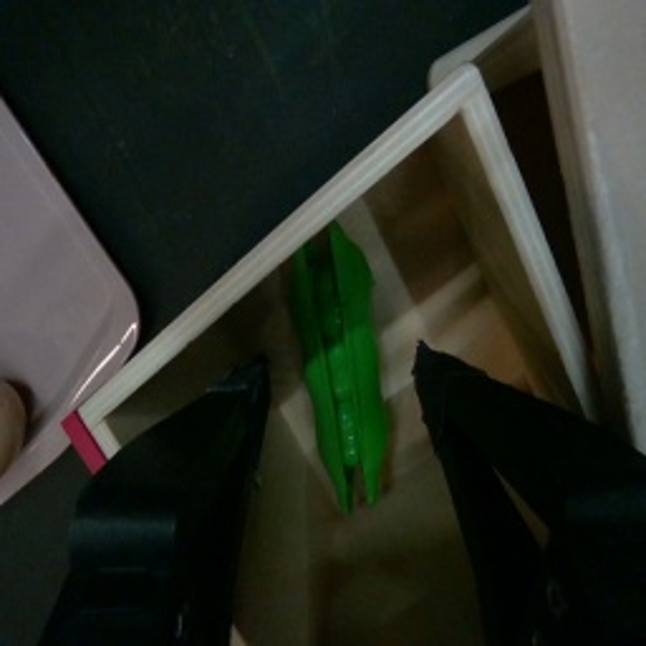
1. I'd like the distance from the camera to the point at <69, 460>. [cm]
19.6 centimeters
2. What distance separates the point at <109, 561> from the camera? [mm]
70 millimeters
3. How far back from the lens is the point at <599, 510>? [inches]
2.8 inches
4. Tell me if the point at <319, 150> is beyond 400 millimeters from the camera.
No
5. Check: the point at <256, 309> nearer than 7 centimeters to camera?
No
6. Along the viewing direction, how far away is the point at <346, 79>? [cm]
15.3 centimeters
